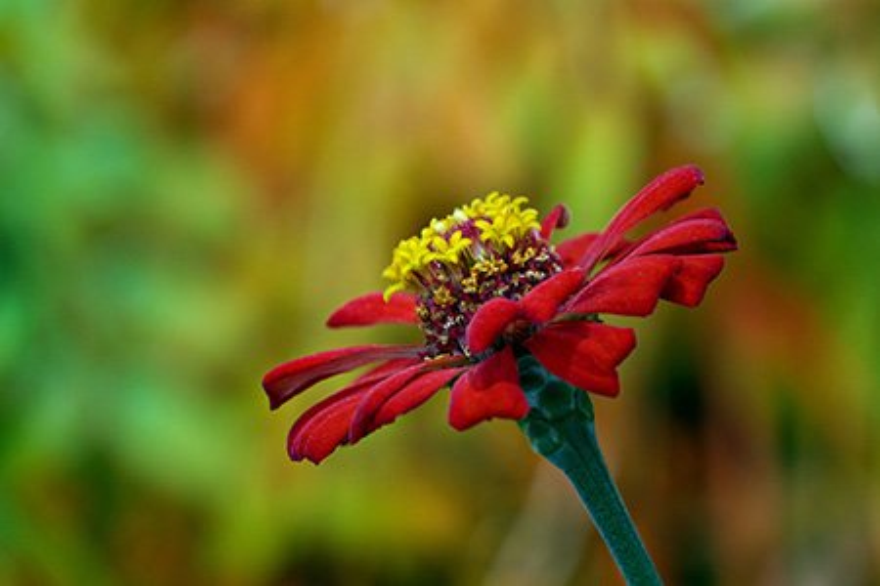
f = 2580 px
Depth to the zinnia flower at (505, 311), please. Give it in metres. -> Its depth is about 0.265 m.
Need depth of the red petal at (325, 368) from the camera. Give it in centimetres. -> That's 29.1 cm.
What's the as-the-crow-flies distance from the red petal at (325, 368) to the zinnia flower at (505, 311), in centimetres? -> Best guess: 3.3 cm.
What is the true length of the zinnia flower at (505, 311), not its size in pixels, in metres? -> 0.052 m.
